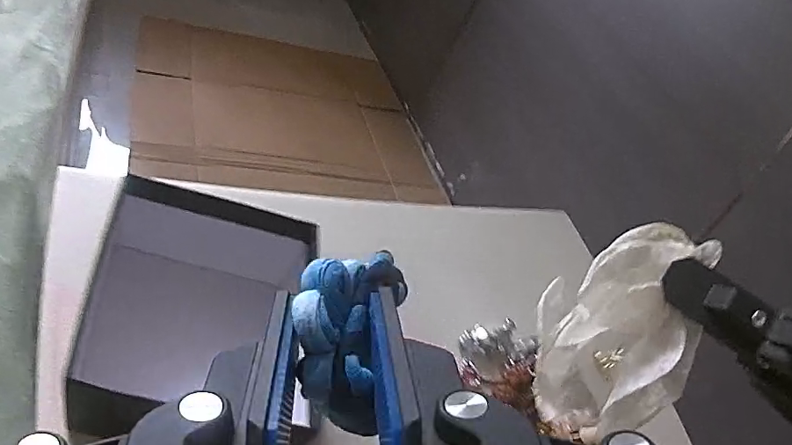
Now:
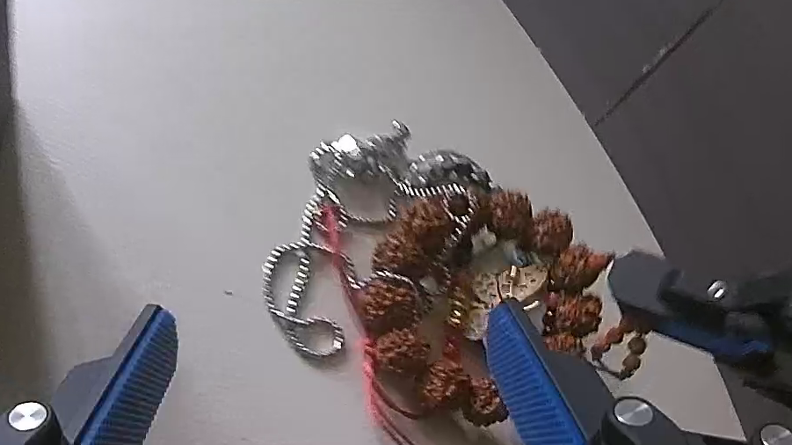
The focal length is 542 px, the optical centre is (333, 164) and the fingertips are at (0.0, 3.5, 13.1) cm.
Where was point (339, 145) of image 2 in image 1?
[475, 334]
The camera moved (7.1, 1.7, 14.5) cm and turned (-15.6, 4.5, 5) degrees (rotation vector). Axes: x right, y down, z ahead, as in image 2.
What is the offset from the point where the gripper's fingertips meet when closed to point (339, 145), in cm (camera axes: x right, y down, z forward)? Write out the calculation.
Match in image 1: (475, 334)
Lens distortion: too large to triangulate
Estimated depth ≈ 22.6 cm
Right of the camera = (x - centre x) * depth / focal length = (339 - 333) * 22.6 / 542 = 0.3 cm
Down from the camera = (y - centre y) * depth / focal length = (145 - 164) * 22.6 / 542 = -0.8 cm
From the fingertips = (right, down, depth) - fingertips = (0.3, -0.8, 22.6) - (0.0, 3.5, 13.1) = (0.3, -4.3, 9.5) cm
Between the fingers? no
